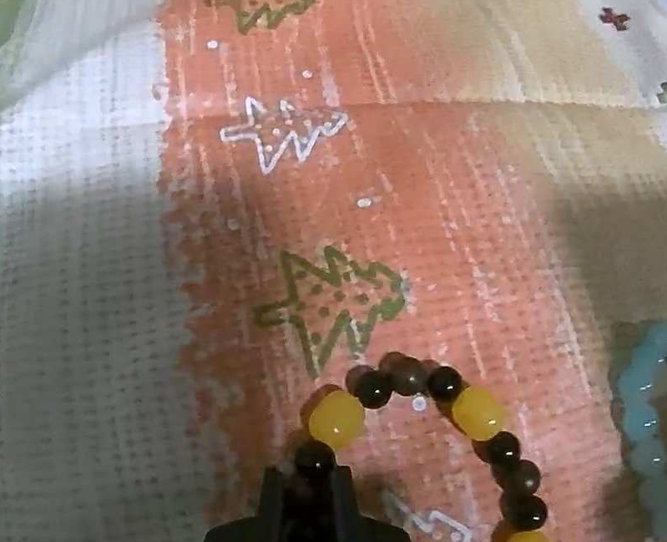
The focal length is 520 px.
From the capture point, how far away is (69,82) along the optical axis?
16.2cm

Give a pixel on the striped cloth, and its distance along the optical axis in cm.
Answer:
[5,328], 12.8 cm

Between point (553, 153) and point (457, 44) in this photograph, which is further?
point (457, 44)

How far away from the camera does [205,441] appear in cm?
11.9

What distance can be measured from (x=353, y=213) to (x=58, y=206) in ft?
0.308

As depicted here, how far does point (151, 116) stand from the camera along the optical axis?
0.545ft

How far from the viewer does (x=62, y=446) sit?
11.4 centimetres

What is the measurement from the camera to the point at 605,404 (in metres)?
0.133

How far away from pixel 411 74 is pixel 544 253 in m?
0.085

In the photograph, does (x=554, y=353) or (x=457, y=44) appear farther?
(x=457, y=44)

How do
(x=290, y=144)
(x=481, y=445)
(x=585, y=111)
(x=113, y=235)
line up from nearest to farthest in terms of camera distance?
(x=481, y=445) → (x=113, y=235) → (x=290, y=144) → (x=585, y=111)

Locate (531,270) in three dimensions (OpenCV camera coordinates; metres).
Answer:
(0.061, -0.002, 0.151)

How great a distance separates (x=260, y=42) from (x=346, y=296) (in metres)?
0.111

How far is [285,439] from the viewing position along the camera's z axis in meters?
0.121

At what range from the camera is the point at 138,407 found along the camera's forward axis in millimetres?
121

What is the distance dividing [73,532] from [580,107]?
23.5 cm

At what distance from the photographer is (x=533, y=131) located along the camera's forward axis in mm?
181

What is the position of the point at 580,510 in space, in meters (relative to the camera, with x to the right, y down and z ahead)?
(0.069, 0.062, 0.118)
